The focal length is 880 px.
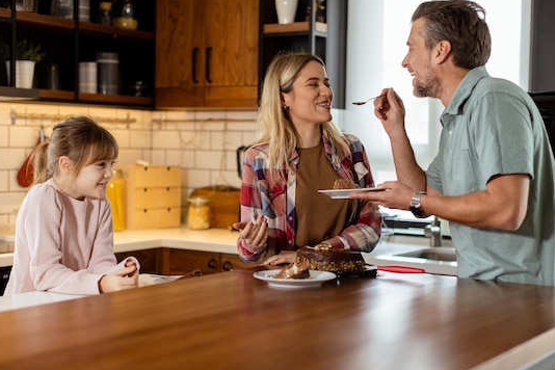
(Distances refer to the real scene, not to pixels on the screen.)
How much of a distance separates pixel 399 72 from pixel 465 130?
2227 mm

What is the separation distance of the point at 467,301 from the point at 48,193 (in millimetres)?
1469

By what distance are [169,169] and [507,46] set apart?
200cm

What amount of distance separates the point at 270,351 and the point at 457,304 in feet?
2.21

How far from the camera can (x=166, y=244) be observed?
450cm

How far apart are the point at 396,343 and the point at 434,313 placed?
339mm

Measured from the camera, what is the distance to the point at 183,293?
2.07 m

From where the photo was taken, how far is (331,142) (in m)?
3.13

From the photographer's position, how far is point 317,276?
2272mm

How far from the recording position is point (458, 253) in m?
2.52

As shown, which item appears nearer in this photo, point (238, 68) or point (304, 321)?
point (304, 321)

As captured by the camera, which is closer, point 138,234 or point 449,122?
point 449,122

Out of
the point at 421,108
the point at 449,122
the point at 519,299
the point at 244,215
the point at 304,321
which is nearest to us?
the point at 304,321

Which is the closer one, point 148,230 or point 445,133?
point 445,133

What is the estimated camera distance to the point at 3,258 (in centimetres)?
371

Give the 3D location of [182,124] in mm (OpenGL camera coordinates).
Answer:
(-573, 366, -5303)

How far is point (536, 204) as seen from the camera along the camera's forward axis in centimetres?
240

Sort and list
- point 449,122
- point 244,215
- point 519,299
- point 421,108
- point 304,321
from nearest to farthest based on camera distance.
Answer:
point 304,321, point 519,299, point 449,122, point 244,215, point 421,108

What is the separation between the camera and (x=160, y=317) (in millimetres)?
1756

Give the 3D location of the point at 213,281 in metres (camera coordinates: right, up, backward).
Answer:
(-0.17, -0.25, -2.28)

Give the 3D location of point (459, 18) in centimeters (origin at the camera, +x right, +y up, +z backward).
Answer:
(53, 49, -258)

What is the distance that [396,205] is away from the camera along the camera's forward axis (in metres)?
2.44

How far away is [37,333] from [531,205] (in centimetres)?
140
